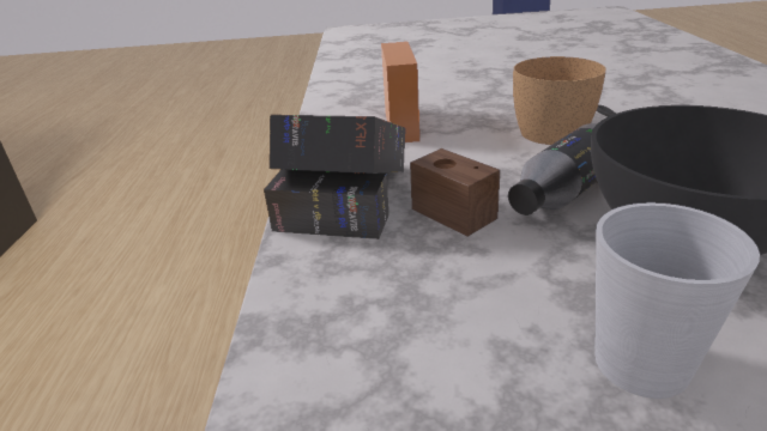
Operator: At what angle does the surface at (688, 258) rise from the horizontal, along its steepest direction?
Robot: 83°
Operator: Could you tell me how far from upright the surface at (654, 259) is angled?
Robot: 7°
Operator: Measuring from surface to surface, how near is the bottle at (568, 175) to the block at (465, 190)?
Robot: 0.8 cm
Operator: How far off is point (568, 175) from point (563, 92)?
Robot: 15.3 cm
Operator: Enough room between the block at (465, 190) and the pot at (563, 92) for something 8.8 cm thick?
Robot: Yes
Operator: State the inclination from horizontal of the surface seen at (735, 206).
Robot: 84°
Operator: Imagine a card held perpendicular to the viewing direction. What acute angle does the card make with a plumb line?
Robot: 31°
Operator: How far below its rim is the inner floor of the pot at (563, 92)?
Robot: 7.9 cm
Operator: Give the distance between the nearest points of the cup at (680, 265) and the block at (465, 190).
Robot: 14.5 cm
